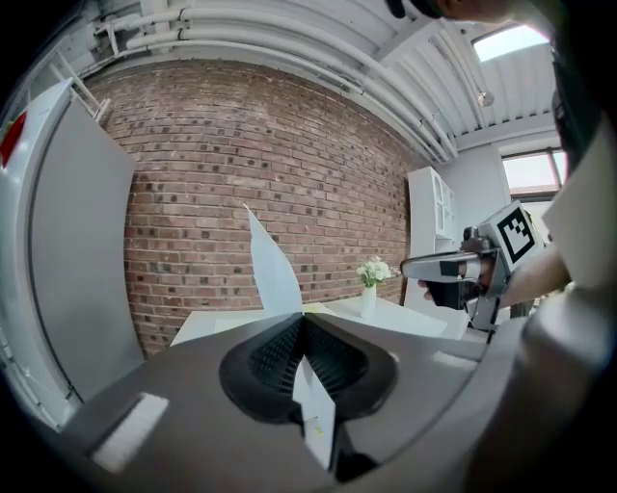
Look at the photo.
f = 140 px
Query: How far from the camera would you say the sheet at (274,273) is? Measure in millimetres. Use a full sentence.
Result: From the viewpoint of this photo, the sheet at (274,273) is 131 millimetres away.
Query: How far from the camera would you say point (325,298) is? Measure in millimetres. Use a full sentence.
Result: From the viewpoint of this photo, point (325,298) is 947 millimetres away.
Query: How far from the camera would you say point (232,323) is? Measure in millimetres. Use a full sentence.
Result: From the viewpoint of this photo, point (232,323) is 582 millimetres away.
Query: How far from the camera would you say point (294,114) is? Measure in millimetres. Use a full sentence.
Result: From the viewpoint of this photo, point (294,114) is 813 millimetres away.
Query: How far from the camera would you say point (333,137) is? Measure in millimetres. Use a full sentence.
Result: From the viewpoint of this photo, point (333,137) is 946 millimetres away.
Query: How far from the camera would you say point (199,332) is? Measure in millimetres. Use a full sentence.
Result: From the viewpoint of this photo, point (199,332) is 459 millimetres away.
